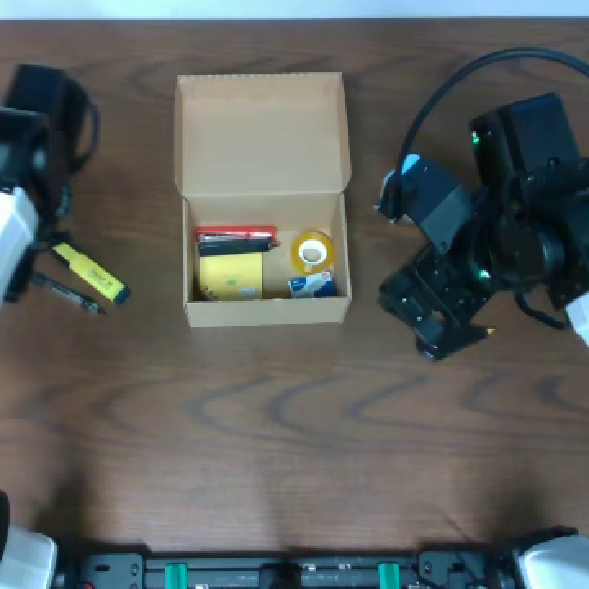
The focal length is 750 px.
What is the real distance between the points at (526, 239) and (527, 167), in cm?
6.1
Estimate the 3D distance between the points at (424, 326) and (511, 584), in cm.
27.2
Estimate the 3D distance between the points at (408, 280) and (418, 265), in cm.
2.3
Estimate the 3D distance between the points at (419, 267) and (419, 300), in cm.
3.4
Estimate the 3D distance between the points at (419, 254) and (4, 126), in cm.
33.0
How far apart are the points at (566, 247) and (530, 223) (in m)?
0.029
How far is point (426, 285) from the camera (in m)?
0.599
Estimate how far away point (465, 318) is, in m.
0.604
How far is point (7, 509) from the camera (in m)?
0.493
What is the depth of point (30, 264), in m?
0.651
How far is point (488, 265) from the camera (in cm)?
56.2
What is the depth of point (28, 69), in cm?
56.6
